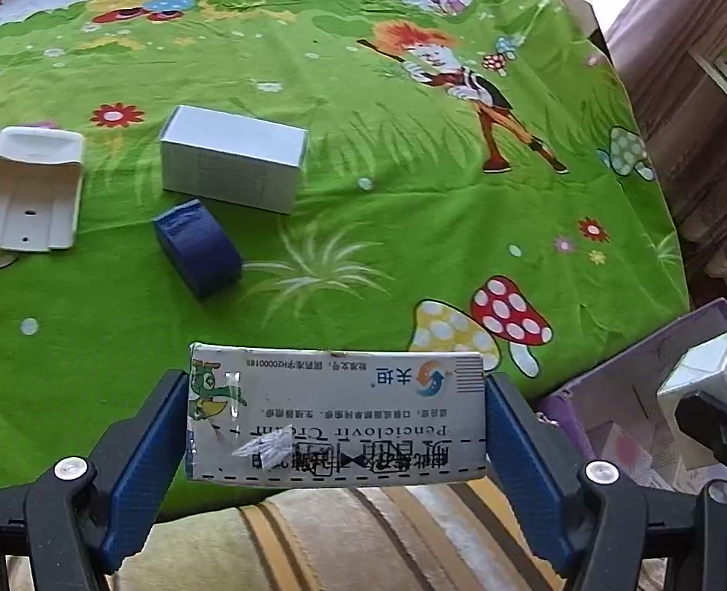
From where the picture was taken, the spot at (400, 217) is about 30.7 cm away.
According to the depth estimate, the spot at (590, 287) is 33.2 cm from the camera.
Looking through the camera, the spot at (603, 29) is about 85.2 cm away.
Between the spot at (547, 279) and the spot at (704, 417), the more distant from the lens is the spot at (547, 279).
